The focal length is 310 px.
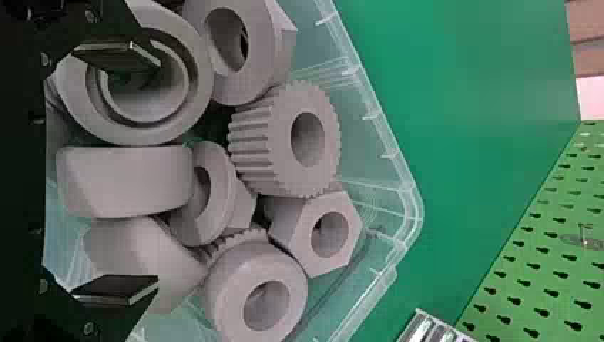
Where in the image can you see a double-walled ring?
(197, 77)

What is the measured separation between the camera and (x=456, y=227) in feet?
2.11

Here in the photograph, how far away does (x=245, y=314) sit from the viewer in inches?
12.75

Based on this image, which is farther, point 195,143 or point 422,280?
point 422,280

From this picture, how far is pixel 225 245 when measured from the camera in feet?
1.02

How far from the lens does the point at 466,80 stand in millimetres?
603

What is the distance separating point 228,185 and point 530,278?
0.74m

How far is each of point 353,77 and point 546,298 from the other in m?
0.68

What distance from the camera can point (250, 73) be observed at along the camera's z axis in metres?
0.24

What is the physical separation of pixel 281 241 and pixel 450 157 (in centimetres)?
44.1

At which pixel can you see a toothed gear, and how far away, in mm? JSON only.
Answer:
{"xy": [259, 150], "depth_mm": 249}

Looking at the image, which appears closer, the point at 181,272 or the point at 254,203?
the point at 181,272

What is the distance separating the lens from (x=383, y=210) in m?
0.38

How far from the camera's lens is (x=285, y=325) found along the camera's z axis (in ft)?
1.00

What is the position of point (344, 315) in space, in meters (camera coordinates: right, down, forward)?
(0.041, 0.143, 0.308)

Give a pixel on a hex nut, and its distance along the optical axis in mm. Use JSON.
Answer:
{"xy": [342, 241], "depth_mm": 342}

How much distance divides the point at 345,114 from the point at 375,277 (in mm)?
173

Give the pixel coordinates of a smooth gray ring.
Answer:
[124, 183]

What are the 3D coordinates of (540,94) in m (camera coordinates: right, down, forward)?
(0.609, -0.203, 0.781)

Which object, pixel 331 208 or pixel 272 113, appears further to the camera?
pixel 331 208

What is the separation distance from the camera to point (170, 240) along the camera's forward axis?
9.27 inches
